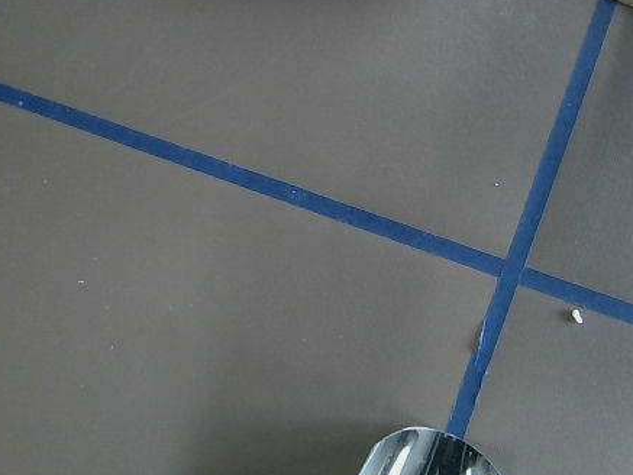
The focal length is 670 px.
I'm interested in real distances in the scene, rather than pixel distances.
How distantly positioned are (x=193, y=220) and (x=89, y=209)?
0.193ft

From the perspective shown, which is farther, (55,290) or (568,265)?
(55,290)

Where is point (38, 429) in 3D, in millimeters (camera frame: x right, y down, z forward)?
(-148, 102, 363)

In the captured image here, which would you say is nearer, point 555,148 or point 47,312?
point 555,148

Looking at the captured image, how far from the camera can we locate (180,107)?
37.8 centimetres

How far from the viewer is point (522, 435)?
33.3 centimetres

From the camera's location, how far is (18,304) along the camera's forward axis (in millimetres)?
374

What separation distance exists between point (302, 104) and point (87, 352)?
6.95 inches

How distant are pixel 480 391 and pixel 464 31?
0.19 meters

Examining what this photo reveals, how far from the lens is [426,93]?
361 mm

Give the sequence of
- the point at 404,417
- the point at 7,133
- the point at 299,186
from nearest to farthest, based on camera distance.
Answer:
the point at 404,417 → the point at 299,186 → the point at 7,133

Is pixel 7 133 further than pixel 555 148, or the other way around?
pixel 7 133

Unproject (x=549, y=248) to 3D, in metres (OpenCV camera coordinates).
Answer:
(0.121, 0.006, 0.342)

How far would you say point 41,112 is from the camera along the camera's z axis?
38.8cm

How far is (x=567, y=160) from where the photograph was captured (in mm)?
347

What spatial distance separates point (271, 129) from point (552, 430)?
0.709 ft

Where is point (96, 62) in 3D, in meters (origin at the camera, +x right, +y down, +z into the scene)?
(-0.123, -0.098, 0.388)

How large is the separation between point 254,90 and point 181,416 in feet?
0.59

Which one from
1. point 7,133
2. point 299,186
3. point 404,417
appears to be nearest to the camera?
point 404,417

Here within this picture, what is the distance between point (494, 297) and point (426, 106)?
0.11 m

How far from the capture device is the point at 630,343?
0.33 meters

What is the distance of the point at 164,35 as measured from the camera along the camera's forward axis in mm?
385

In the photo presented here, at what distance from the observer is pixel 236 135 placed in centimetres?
37.2
